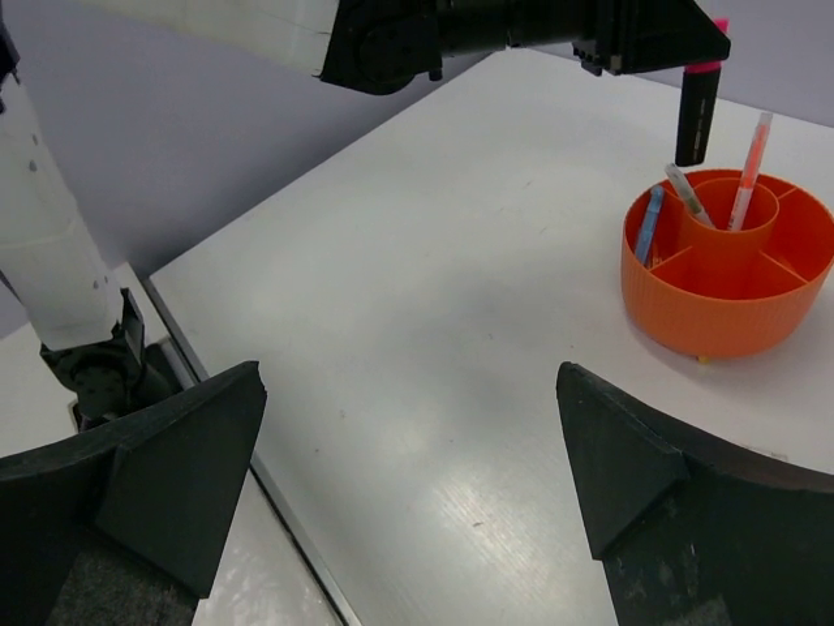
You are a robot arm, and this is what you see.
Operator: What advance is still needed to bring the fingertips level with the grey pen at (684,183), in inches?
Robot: 8.7 in or so.
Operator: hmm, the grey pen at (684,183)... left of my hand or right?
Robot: The grey pen at (684,183)? right.
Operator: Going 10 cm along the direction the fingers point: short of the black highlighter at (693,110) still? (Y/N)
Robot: Y
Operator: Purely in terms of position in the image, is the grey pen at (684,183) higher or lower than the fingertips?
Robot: The grey pen at (684,183) is higher in the image.
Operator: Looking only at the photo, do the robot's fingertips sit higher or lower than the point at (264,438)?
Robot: In the photo, the robot's fingertips appear higher than the point at (264,438).
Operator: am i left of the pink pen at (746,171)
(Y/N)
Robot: Y
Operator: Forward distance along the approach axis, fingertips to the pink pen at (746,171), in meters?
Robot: I'd say 0.241 m.
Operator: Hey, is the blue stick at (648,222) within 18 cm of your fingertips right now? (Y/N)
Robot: N
